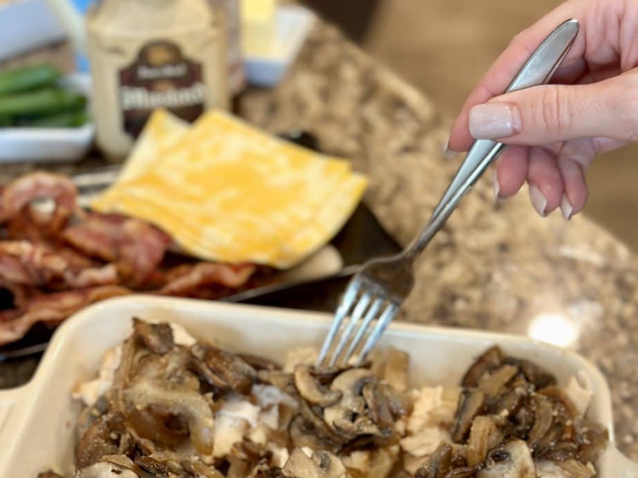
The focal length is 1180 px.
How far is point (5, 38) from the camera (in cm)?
79.4
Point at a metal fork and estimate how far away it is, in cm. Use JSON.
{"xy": [395, 271], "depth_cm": 50.0}
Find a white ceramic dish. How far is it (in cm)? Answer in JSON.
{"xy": [32, 136], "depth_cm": 68.8}
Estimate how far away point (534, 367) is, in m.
0.483
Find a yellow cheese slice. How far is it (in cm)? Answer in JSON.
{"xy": [234, 192], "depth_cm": 64.6}
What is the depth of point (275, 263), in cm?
59.3
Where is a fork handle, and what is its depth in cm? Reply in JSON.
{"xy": [489, 147], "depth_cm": 46.8}
